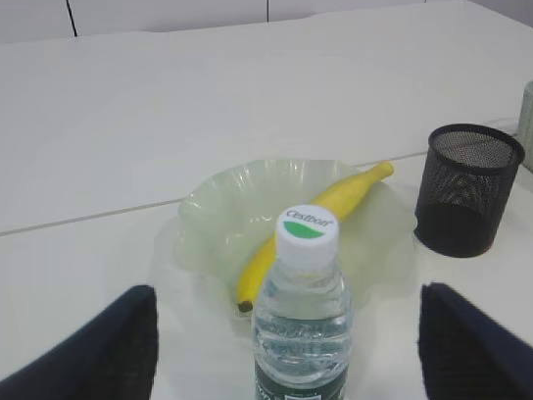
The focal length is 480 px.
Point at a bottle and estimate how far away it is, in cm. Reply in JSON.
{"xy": [302, 312], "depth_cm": 25.3}
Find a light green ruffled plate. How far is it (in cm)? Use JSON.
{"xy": [230, 212], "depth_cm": 48.1}
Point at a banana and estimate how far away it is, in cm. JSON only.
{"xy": [343, 196], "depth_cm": 46.0}
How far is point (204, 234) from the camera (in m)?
0.444
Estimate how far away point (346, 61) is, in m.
0.871
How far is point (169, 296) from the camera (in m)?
0.430
